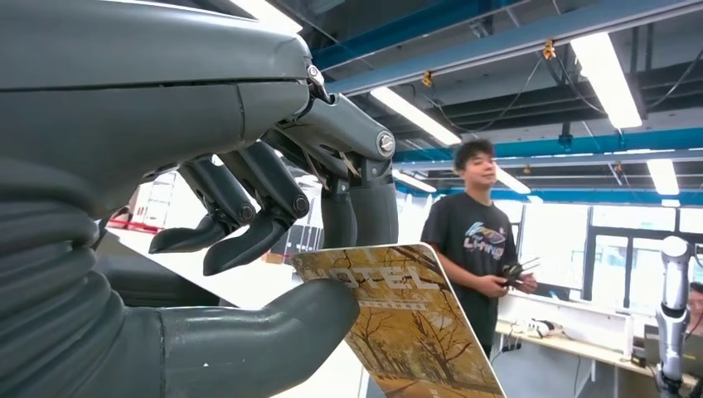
Along the camera's viewing axis, the spot at (186,293) is 64.4 cm out.
